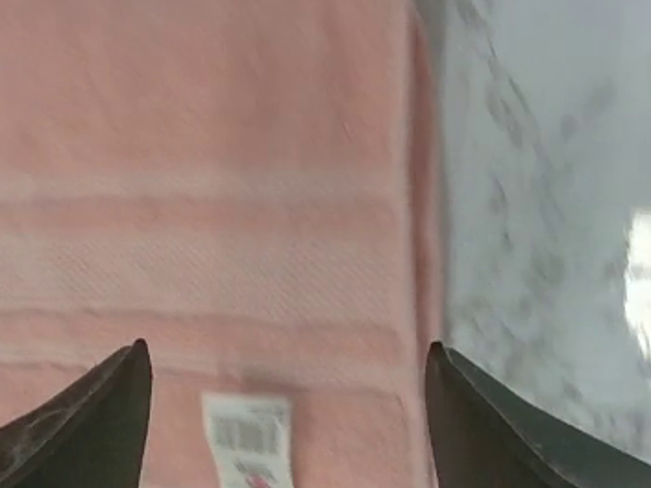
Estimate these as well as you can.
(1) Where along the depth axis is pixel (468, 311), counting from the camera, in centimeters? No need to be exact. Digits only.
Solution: 24
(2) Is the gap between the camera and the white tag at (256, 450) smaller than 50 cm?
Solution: yes
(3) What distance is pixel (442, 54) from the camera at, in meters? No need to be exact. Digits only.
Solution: 0.23
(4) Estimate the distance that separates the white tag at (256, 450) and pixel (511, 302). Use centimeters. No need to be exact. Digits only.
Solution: 10
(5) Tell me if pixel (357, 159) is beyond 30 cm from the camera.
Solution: no
